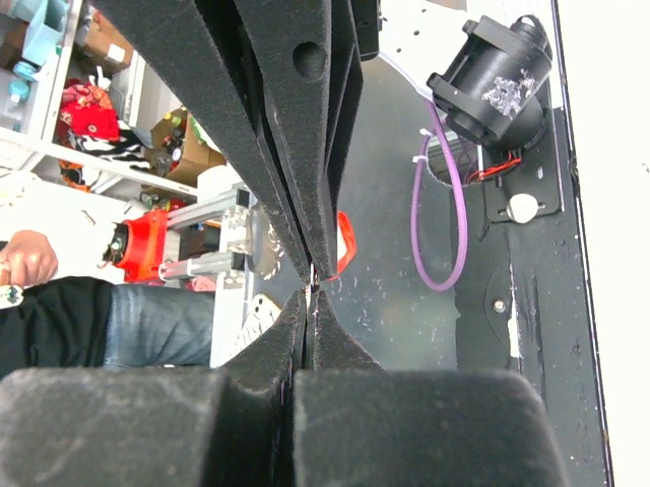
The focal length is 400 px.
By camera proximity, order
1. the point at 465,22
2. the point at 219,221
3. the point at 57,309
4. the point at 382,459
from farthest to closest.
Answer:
the point at 57,309 > the point at 219,221 > the point at 465,22 > the point at 382,459

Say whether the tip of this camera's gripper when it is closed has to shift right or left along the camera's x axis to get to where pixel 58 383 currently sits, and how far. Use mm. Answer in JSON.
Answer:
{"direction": "left", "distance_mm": 17}

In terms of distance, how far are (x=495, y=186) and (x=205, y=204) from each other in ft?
1.811

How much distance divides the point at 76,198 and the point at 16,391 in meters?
2.198

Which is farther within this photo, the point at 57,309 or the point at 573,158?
the point at 57,309

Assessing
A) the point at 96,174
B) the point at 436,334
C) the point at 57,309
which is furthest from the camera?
the point at 96,174

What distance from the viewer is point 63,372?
34mm

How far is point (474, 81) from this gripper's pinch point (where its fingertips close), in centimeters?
24.7

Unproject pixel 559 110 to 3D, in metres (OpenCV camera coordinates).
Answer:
(0.230, -0.135, 0.392)

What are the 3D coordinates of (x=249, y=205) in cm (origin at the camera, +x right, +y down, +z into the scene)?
(-14.1, -7.3, 72.0)

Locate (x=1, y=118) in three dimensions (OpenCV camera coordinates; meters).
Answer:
(-1.444, -0.565, 1.745)

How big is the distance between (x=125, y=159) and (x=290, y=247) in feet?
6.154

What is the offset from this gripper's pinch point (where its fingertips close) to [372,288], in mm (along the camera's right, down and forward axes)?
(63, 35, 360)

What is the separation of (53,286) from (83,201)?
107.9cm

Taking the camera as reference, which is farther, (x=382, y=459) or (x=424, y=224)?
(x=424, y=224)

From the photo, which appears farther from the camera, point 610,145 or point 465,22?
point 610,145

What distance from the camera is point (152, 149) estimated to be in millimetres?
1869

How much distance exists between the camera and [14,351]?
0.877 m

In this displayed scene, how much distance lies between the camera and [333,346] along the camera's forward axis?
0.298 ft

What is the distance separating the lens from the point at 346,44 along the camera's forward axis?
120mm

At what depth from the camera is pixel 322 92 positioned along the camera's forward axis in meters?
0.095

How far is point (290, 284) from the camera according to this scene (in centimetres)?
60.9

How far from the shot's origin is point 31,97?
1727 mm

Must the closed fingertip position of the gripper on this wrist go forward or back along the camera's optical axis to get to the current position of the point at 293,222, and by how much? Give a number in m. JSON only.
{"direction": "back", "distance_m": 0.023}

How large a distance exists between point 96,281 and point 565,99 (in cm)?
109.0

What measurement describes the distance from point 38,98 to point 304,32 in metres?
2.063

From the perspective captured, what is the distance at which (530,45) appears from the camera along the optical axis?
292 mm
